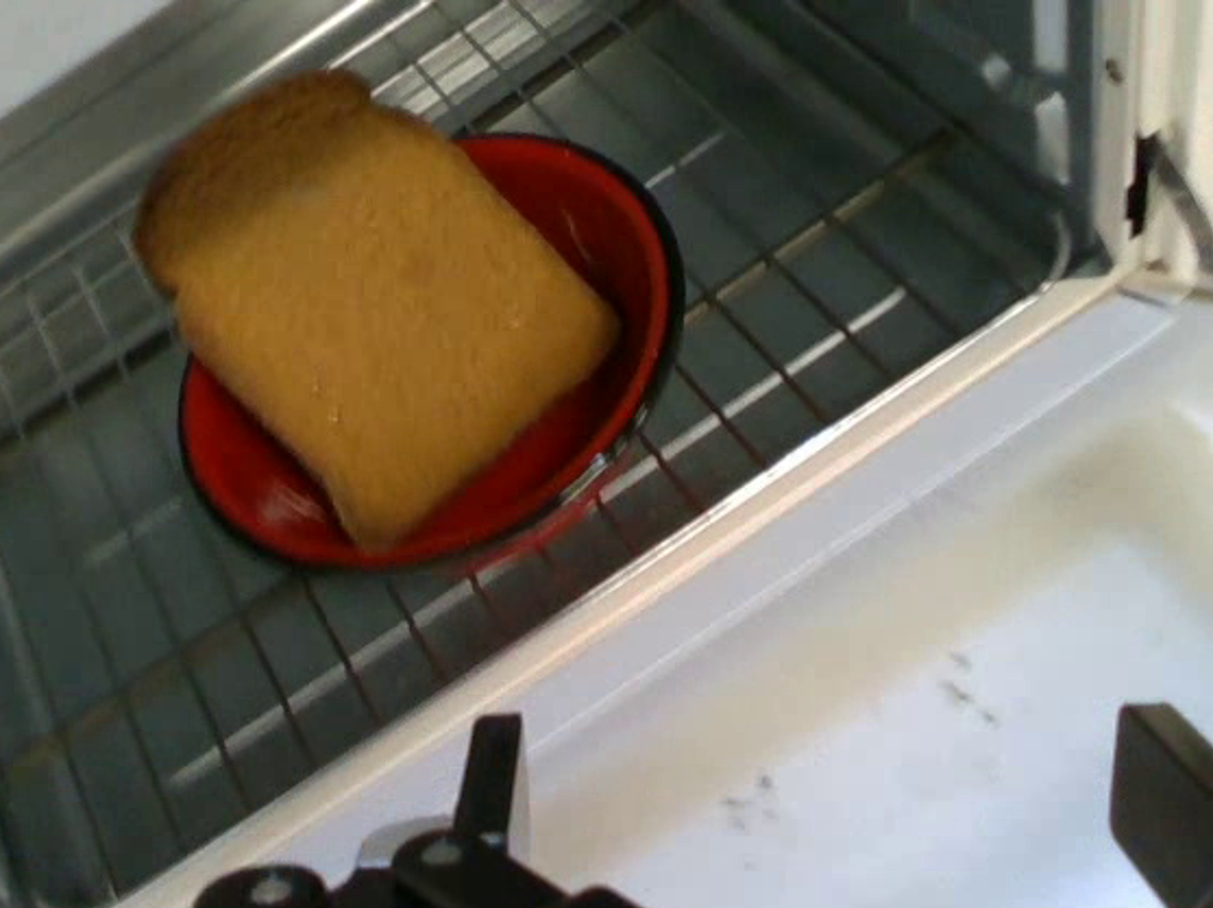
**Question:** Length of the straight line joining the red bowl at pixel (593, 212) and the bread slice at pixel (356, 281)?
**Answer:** Approx. 75 mm

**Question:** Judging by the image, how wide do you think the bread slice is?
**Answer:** Approx. 133 mm

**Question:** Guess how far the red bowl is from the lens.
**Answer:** Approx. 398 mm

